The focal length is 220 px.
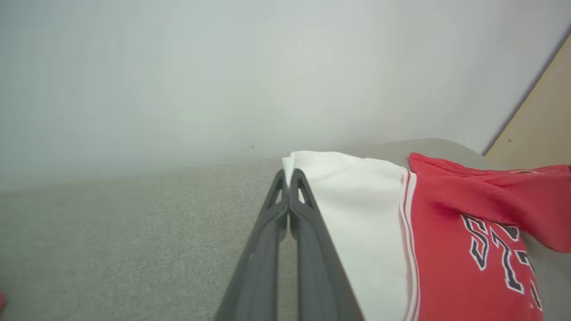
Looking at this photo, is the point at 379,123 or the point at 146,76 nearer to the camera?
the point at 146,76

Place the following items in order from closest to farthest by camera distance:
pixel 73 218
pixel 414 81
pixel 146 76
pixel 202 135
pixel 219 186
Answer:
pixel 73 218 < pixel 219 186 < pixel 146 76 < pixel 202 135 < pixel 414 81

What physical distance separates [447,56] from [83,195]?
2.930ft

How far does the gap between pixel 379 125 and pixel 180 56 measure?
1.885 feet

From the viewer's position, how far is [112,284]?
16.0 cm

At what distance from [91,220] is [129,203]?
36 millimetres

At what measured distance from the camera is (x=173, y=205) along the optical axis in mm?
236

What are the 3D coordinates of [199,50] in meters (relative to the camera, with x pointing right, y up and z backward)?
(-0.157, 0.221, -0.392)

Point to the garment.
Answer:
(446, 236)

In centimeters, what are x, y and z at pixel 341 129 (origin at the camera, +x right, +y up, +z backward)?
(16.4, 11.9, -63.4)

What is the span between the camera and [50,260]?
0.164 metres

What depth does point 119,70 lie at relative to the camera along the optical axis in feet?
1.182

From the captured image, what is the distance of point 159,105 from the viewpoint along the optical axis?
16.38 inches

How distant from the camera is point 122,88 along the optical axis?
375 millimetres

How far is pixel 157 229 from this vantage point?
206mm

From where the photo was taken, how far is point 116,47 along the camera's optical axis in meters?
0.342

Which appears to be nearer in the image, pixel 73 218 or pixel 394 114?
pixel 73 218

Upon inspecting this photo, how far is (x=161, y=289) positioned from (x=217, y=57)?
39.7 cm

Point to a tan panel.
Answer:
(535, 134)
